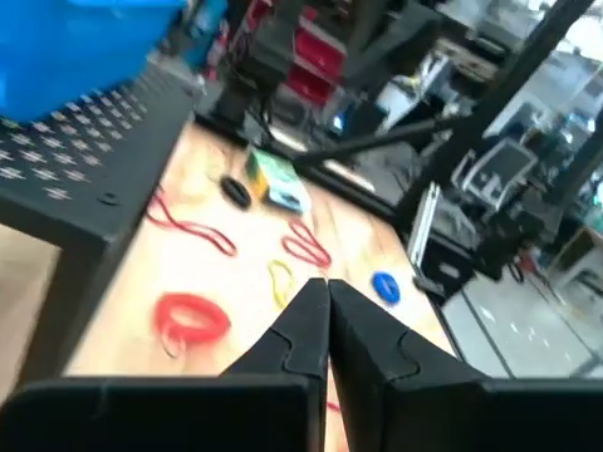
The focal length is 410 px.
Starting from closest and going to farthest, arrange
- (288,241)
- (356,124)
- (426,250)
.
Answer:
(288,241)
(426,250)
(356,124)

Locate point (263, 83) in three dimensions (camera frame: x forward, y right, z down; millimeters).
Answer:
(623, -59, -218)

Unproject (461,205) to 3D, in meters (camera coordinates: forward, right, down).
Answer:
(4.393, 1.711, -0.221)

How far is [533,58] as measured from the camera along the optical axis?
61.4 cm

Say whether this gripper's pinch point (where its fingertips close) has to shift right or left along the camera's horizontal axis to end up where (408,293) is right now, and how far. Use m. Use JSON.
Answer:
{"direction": "right", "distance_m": 0.143}

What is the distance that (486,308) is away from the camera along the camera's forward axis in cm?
319.7

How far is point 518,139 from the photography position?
4.289 metres

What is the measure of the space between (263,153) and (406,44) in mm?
348

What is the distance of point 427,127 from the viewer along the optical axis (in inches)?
26.71

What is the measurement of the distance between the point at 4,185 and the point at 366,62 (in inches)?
9.32

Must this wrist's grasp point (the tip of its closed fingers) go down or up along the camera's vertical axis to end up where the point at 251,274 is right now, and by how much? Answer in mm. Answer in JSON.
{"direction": "down", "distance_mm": 28}

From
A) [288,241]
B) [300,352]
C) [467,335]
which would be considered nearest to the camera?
[300,352]

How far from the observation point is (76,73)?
168 millimetres

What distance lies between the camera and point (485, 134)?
0.678 meters

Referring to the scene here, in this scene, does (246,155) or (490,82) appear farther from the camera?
(246,155)

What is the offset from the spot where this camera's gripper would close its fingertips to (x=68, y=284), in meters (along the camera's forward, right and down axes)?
(0.036, -0.093, 0.001)

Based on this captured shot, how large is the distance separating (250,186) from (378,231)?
253mm

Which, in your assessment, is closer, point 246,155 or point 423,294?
point 423,294

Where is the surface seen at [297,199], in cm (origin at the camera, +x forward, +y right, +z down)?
(56.1, -0.6, -3.7)

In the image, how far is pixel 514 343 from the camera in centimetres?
296.9

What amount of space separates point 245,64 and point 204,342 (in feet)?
1.415

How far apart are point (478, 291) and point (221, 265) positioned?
3425 mm

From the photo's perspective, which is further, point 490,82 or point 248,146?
point 248,146

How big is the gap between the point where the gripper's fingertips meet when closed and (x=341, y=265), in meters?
0.422

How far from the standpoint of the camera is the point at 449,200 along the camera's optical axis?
445.2cm

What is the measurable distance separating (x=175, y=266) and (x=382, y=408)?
1.039ft

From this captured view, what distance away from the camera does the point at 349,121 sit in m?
4.002
